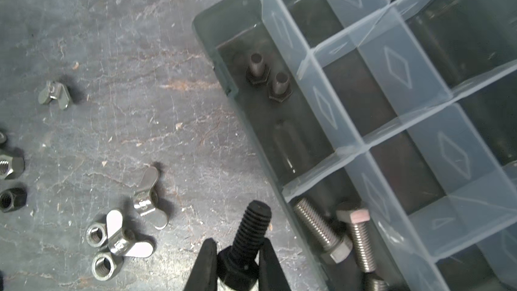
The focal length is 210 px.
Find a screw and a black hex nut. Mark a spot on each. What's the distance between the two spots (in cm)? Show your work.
Screw: at (354, 217), depth ≈ 16.0 cm
Black hex nut: at (12, 197), depth ≈ 21.2 cm
Difference in the image plane ≈ 32.5 cm
Depth difference = 21.2 - 16.0 = 5.2 cm
Distance = √(difference in the image plane² + depth difference²) = √(32.5² + 5.2²) = 32.9 cm
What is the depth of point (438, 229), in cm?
14.5
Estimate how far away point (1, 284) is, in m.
0.215
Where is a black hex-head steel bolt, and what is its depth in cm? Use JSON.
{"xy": [238, 269], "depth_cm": 8.4}
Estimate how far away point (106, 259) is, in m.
0.202
